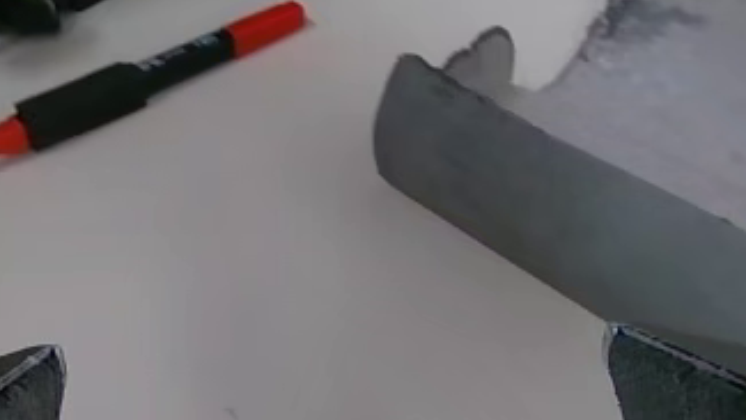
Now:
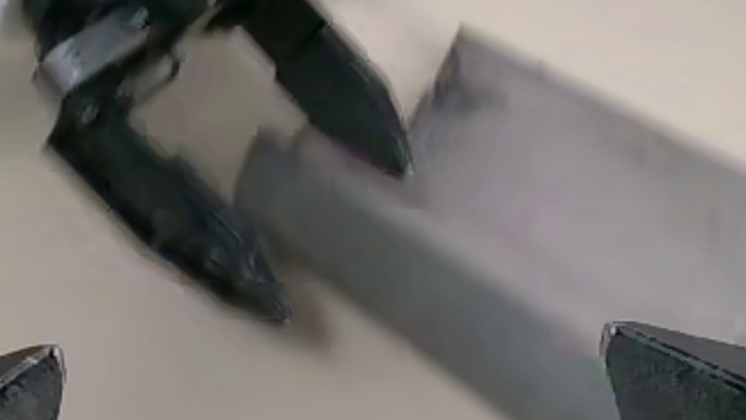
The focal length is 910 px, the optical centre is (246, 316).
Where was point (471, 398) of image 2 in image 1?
hidden
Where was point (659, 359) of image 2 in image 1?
on the gripper
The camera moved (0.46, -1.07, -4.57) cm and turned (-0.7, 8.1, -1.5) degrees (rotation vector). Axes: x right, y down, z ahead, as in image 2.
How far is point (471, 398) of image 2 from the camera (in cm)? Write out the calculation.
Same point in image 1: hidden, so can't triangulate
Estimated depth ≈ 25.4 cm
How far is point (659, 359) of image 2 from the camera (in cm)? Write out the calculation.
Same point in image 1: it moves with the camera, so can't triangulate
Estimated depth ≈ 9.0 cm
